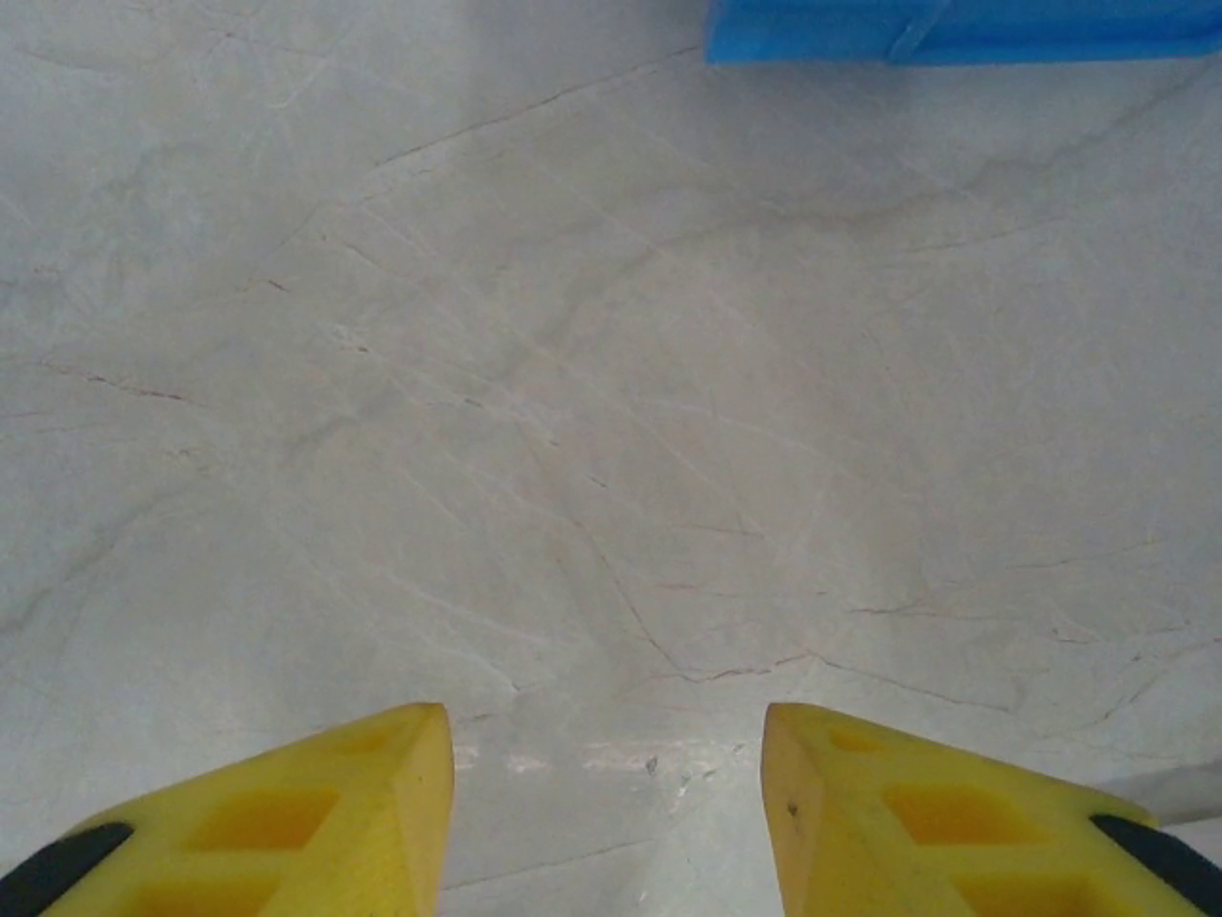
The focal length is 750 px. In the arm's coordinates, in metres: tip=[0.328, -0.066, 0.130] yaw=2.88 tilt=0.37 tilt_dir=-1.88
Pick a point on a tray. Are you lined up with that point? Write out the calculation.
Tray: at (955, 29)
Going straight down, the gripper lands at: (595, 557)
Error right in the image ≈ 0.073 m
Error up in the image ≈ 0.116 m
Image right, in the arm's axes = (cos(yaw), sin(yaw)) = (cos(2.88), sin(2.88)) = (-0.966, 0.259)
Image up, in the arm's axes = (-sin(yaw), cos(yaw)) = (-0.259, -0.966)
Move = error right * image right + error up * image up = 0.073 * (-0.966, 0.259) + 0.116 * (-0.259, -0.966) = (-0.101, -0.093) m
Goal = tip + move = (0.328, -0.066) + (-0.101, -0.093) = (0.227, -0.159) m
Distance to move = sqrt((-0.101)^2 + (-0.093)^2) = 0.137 m
Lined up (within 0.02 m)? 0.137 >= 0.02, so no
